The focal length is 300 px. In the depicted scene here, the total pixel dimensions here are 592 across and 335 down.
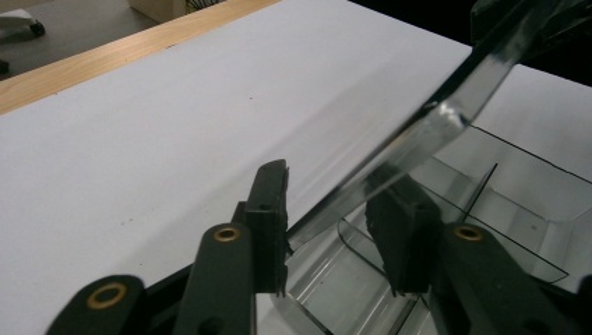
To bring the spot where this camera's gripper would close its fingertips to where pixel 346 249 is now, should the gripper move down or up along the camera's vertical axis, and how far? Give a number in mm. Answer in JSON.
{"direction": "down", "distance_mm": 46}

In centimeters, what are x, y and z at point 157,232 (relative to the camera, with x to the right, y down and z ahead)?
(-9.3, 4.3, 20.2)

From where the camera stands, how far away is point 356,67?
0.347 metres

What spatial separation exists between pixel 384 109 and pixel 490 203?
125 millimetres

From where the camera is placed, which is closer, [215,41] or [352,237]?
[352,237]

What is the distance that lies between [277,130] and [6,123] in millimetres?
232

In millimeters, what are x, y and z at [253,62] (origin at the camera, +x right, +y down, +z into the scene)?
(-49, -120, 342)

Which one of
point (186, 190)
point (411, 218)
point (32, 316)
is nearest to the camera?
point (411, 218)

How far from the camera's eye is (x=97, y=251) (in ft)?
0.626

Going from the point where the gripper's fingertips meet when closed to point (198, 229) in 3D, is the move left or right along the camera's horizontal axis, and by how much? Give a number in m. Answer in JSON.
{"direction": "left", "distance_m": 0.075}

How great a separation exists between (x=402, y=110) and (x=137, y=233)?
0.833ft

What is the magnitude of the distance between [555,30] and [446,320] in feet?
0.578

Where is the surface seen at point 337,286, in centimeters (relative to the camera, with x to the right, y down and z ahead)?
(2.5, 7.3, 18.5)

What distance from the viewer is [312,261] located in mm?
194

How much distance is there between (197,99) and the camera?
29.4 cm

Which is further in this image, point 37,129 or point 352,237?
point 37,129

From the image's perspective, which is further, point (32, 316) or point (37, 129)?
point (37, 129)

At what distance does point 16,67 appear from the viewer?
4.234ft

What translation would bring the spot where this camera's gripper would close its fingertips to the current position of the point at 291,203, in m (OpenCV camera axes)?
(-0.013, 0.018, 0.109)

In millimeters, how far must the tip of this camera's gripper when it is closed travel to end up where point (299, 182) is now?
123

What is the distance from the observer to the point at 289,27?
0.401 meters

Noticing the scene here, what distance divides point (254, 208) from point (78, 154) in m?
0.233

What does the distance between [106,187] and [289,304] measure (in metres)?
0.158

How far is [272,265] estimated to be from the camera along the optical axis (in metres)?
0.077

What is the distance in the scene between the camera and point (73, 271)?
0.597 feet

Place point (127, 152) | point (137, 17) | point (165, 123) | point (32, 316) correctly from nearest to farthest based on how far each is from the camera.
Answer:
1. point (32, 316)
2. point (127, 152)
3. point (165, 123)
4. point (137, 17)

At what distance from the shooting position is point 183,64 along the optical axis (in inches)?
13.05
